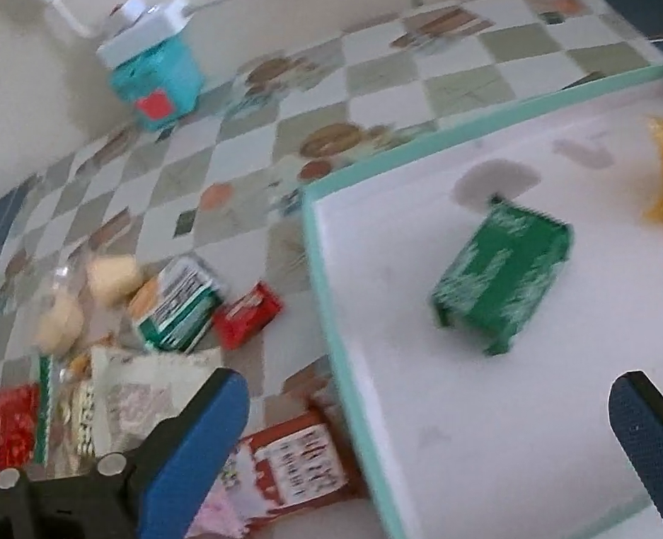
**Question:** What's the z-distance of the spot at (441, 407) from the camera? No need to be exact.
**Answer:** 20 cm.

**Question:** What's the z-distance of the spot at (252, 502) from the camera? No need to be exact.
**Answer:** 18 cm.

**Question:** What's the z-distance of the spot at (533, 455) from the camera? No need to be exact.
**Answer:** 17 cm.

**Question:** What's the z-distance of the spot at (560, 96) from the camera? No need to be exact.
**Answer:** 24 cm.

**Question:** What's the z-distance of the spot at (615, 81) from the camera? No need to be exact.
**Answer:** 24 cm.

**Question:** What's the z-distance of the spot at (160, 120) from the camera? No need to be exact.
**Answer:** 46 cm.

